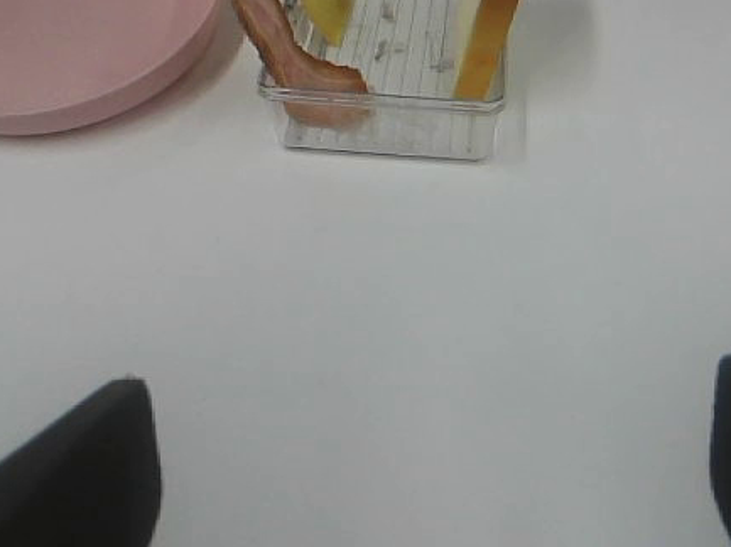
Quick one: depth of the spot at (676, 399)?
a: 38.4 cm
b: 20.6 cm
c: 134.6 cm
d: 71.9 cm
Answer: a: 38.4 cm
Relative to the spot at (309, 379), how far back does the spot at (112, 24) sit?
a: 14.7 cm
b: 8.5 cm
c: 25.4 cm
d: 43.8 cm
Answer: a: 14.7 cm
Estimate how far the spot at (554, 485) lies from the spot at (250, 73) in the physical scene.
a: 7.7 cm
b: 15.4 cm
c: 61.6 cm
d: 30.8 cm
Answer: d: 30.8 cm
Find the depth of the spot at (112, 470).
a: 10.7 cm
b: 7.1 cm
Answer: a: 10.7 cm
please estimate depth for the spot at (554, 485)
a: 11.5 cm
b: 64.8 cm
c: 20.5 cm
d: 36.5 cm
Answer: d: 36.5 cm
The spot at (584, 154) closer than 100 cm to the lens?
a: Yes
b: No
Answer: a: Yes
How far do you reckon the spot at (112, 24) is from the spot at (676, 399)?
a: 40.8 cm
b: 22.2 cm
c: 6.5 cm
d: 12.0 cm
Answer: a: 40.8 cm
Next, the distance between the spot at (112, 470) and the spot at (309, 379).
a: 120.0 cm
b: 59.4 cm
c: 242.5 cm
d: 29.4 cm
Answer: d: 29.4 cm
